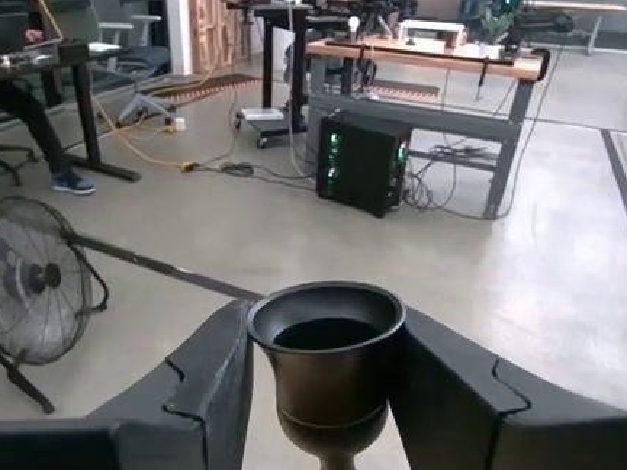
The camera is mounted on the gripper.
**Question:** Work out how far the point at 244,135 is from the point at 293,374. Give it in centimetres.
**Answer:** 369

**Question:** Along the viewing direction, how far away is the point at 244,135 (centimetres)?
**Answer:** 365

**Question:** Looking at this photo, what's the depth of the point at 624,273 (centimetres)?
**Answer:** 236

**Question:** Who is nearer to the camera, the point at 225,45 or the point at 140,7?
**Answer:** point at 140,7

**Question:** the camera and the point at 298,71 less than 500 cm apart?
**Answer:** Yes

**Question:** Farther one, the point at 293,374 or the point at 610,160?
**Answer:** point at 610,160

